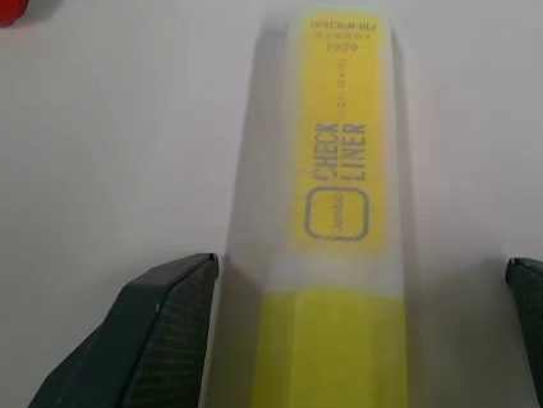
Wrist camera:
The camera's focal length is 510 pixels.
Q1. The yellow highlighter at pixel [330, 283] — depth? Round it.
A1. 3 inches

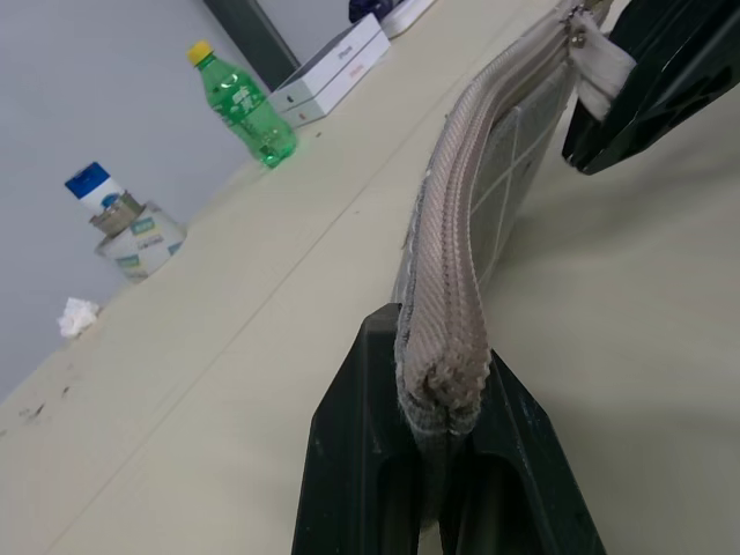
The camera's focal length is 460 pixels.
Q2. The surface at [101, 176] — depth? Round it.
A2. 21 inches

